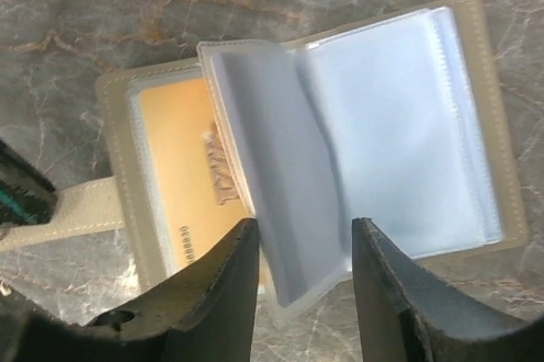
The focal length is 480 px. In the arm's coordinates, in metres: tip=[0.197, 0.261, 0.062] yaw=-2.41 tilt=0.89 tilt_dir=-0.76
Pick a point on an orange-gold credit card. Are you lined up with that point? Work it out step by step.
Orange-gold credit card: pixel (204, 207)
Going straight down, the gripper lands at: (312, 221)
Offset right in the image: about -0.043 m
Offset up in the image: about 0.005 m
Image right, in the arm's axes = (cos(yaw), sin(yaw)) = (cos(-2.41), sin(-2.41)) = (-0.744, -0.668)
Image up, in the arm's axes = (-sin(yaw), cos(yaw)) = (0.668, -0.744)
Move = offset right * image right + offset up * image up = -0.043 * (-0.744, -0.668) + 0.005 * (0.668, -0.744) = (0.035, 0.025) m
Goal = tip + move = (0.197, 0.261) + (0.035, 0.025) = (0.232, 0.286) m
Length of the move = sqrt(0.035^2 + 0.025^2) = 0.043 m
Lined up (within 0.02 m)? 0.043 >= 0.02, so no
